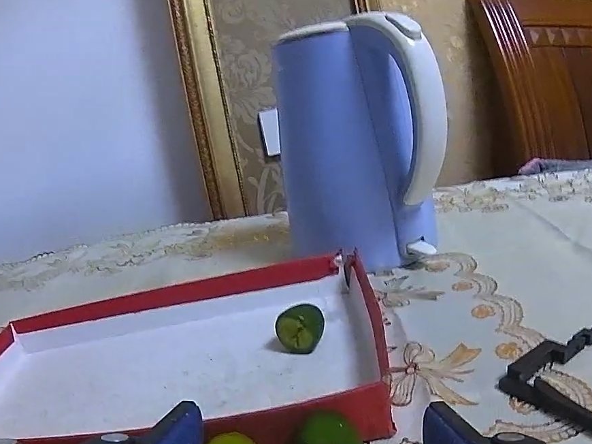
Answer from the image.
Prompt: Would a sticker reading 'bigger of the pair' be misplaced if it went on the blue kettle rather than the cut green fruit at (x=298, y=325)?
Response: no

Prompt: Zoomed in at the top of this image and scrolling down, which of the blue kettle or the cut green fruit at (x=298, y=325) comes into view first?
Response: the blue kettle

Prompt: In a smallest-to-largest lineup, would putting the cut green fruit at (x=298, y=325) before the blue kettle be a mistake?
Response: no

